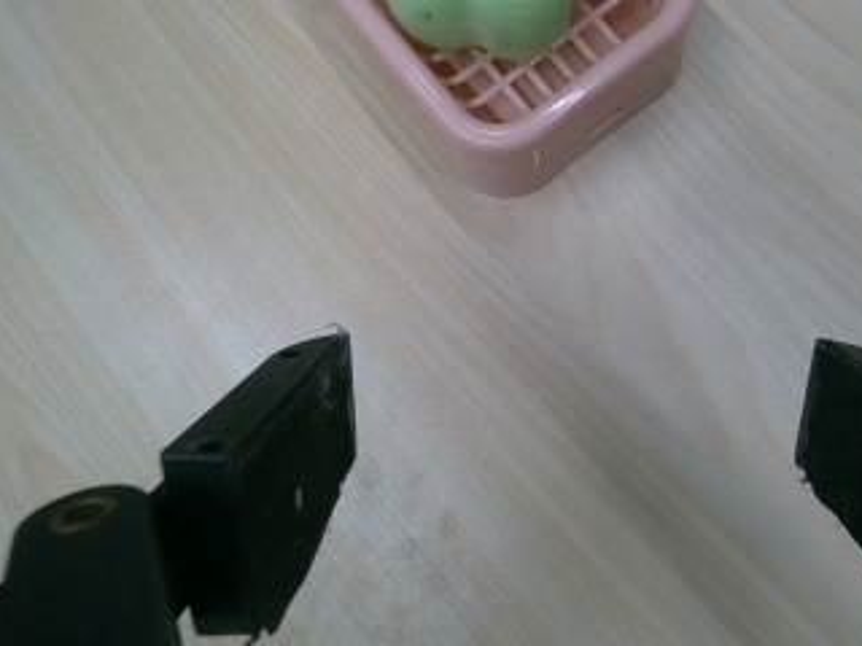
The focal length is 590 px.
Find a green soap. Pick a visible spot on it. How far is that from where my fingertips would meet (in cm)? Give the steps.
Where the fingertips would meet: at (564, 367), depth: about 11.2 cm
Green soap: at (513, 28), depth: about 15.2 cm
Forward = object depth - fingertip depth = 15.2 - 11.2 = 4.0 cm
Right of the fingertips: about -1.0 cm
Down from the fingertips: about -8.6 cm
Distance = sqrt(forward^2 + right^2 + down^2) = sqrt(4.0^2 + (-1.0)^2 + (-8.6)^2) = 9.5 cm
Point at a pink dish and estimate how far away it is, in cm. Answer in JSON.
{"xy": [556, 100], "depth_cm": 15.8}
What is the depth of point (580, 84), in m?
0.16
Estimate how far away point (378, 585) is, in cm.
17.5
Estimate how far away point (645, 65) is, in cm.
16.5
